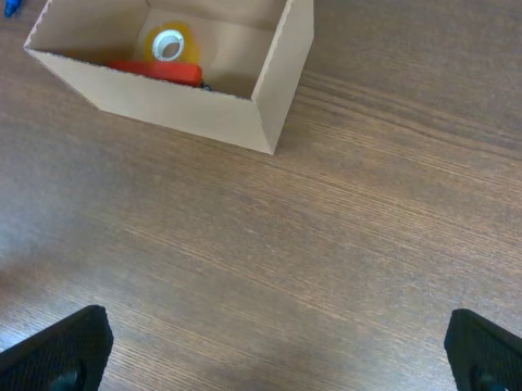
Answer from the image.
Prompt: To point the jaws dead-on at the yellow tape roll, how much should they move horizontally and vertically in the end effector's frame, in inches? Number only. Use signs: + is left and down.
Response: (3.8, -2.3)

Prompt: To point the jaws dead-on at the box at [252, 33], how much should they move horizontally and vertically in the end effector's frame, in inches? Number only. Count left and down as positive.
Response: (1.2, -2.8)

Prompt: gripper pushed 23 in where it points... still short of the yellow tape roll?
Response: No

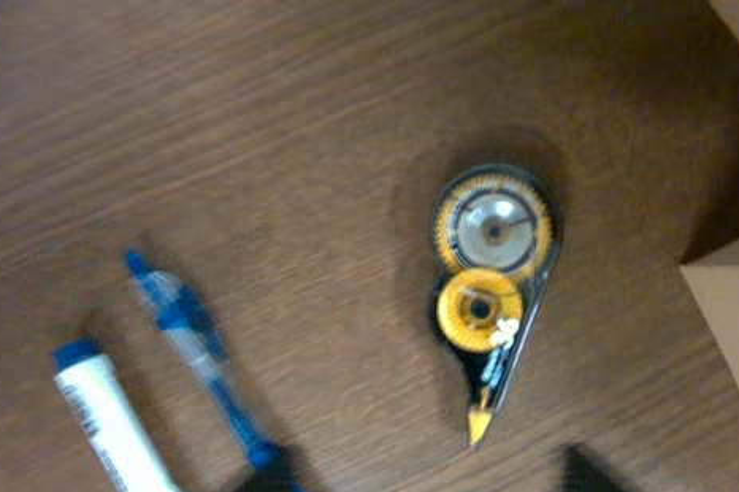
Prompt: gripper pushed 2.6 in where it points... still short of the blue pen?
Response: Yes

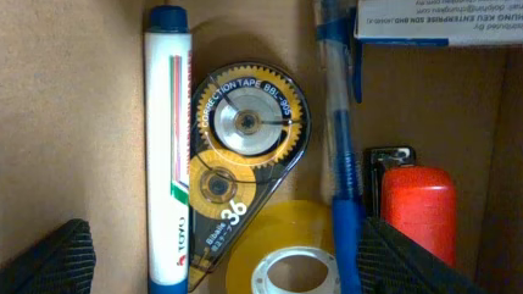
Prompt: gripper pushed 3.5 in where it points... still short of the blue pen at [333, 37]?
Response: No

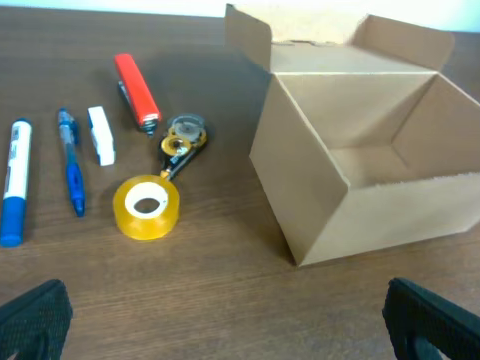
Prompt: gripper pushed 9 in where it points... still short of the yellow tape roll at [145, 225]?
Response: No

